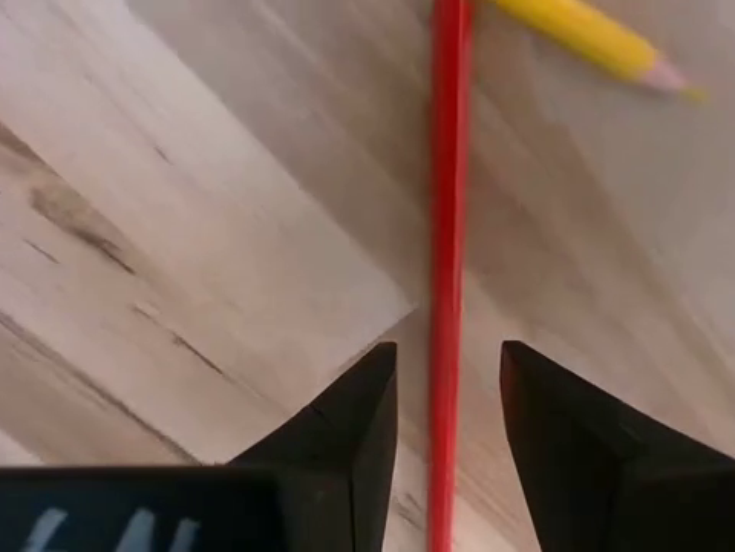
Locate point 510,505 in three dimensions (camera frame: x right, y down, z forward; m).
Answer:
(0.042, 0.067, 0.141)

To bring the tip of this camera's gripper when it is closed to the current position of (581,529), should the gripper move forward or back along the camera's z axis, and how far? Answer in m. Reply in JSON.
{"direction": "back", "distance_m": 0.042}

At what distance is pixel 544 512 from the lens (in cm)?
7.8

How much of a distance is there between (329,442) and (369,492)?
0.041 ft

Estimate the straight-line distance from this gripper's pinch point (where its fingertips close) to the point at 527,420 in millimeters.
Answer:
26

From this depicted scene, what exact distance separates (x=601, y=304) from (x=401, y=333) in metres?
0.049

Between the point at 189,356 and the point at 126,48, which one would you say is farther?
the point at 189,356

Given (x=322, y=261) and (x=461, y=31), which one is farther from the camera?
(x=322, y=261)

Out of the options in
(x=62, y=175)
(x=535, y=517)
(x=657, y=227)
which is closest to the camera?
(x=535, y=517)

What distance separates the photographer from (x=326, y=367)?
5.31 inches

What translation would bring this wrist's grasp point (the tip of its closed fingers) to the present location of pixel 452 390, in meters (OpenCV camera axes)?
(0.003, 0.011, 0.022)

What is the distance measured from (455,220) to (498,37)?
0.039m

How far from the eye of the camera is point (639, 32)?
0.093 m

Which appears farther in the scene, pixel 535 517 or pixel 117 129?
pixel 117 129

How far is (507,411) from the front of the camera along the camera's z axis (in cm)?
9.6

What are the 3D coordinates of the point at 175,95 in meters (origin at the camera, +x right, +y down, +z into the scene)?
(-0.043, -0.041, 0.116)

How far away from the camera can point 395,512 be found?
150mm

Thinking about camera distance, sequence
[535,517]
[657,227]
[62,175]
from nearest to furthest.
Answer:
[535,517], [657,227], [62,175]

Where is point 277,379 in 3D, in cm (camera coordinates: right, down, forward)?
(-2.4, 2.9, 13.9)

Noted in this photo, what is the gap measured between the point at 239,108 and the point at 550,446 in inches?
3.72

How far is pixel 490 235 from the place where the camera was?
4.46 inches

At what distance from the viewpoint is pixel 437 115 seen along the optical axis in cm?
10.5

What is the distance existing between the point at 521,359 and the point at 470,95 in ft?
0.182

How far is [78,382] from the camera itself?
153 mm

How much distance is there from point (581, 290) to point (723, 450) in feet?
0.198

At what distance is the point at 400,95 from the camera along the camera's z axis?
10.6 centimetres

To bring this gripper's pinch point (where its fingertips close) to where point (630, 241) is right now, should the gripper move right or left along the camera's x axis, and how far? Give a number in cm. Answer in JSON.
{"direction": "right", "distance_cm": 4.0}
